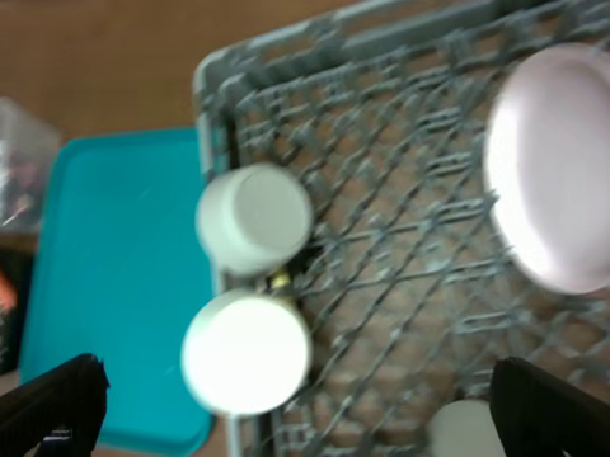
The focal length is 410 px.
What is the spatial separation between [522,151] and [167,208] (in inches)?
16.71

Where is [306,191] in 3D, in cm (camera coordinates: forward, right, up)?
(48.5, 0.2, 4.4)

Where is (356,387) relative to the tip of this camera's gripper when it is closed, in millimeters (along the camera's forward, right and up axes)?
(336, 56, -132)

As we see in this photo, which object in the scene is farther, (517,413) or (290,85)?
(290,85)

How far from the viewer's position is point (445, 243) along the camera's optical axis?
43.2 centimetres

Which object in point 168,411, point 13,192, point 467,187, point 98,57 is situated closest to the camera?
point 467,187

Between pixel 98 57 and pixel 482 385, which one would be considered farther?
pixel 98 57

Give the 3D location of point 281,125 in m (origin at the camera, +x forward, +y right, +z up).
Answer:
(0.509, -0.029, 0.128)

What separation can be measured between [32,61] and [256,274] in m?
0.601

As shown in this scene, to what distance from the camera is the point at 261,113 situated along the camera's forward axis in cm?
51.2

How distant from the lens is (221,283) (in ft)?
1.331

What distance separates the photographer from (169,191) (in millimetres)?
558

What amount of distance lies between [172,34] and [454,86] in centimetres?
41.8

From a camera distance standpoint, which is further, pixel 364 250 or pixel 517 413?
pixel 364 250

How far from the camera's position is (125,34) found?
0.639 metres

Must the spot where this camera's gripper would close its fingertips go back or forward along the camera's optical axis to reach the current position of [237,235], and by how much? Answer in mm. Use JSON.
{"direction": "forward", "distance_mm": 282}

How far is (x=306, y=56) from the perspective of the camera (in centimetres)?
46.8

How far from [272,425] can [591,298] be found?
1.107 feet

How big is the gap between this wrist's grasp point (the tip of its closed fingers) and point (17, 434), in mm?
54

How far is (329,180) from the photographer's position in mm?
482

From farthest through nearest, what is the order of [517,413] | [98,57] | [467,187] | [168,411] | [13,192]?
[98,57] → [13,192] → [168,411] → [467,187] → [517,413]

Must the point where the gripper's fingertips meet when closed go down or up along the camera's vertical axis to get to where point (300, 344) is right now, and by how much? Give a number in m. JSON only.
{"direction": "down", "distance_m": 0.068}

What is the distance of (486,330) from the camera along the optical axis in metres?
0.403

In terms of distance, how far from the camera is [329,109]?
0.497 meters

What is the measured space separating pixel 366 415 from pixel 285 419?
0.088 m

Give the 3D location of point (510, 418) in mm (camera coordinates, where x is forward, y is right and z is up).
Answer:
(88, 44, -40)

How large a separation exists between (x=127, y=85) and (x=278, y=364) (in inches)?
19.36
